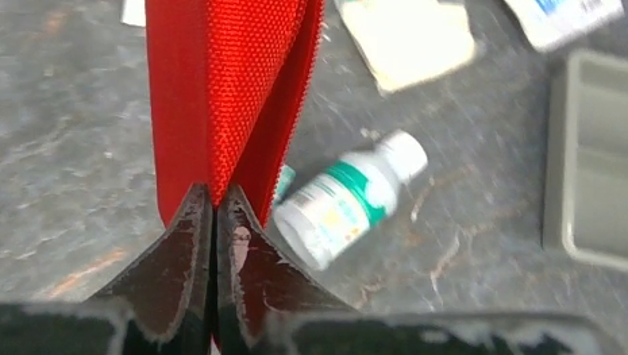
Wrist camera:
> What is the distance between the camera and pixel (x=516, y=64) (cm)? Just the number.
45.3
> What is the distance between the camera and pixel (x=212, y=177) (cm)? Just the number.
12.5
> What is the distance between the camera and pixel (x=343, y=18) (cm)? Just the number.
41.5
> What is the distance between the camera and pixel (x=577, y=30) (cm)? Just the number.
45.3
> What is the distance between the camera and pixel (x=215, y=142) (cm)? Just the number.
12.3
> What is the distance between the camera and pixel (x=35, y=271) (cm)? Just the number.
34.5
